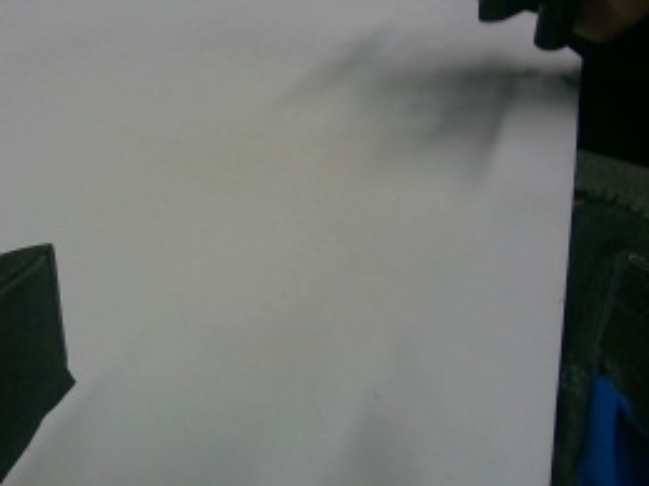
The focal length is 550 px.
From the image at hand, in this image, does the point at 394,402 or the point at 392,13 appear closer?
the point at 394,402

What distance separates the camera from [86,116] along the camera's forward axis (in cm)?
32.3

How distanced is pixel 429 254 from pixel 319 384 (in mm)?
94

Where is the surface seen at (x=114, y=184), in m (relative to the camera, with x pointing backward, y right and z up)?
(-0.276, -0.110, 0.031)

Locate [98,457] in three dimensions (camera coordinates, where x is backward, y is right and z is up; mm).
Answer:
(-170, -73, -69)

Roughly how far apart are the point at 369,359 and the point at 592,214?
232mm

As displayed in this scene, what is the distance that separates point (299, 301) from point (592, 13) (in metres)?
0.301

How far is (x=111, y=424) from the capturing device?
0.179m

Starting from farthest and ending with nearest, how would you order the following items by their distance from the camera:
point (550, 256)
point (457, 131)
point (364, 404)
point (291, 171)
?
point (457, 131) > point (291, 171) > point (550, 256) > point (364, 404)

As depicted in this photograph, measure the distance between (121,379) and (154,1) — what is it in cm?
39.8

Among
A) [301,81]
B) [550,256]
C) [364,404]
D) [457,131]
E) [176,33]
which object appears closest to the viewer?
[364,404]

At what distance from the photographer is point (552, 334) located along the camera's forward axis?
0.780 ft

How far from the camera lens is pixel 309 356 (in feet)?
0.693

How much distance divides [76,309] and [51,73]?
0.725 ft

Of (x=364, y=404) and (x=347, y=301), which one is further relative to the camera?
(x=347, y=301)

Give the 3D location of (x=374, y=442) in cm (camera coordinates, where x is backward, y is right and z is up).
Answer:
(-18.8, 1.7, -6.8)

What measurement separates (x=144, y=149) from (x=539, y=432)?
9.44 inches

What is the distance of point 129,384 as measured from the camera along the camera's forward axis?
0.191 m

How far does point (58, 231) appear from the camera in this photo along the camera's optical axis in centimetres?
24.4

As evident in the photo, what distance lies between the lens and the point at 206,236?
0.255 metres

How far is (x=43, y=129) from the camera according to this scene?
1.006 feet

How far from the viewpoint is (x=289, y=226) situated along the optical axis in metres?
0.268

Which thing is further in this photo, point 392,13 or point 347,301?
point 392,13
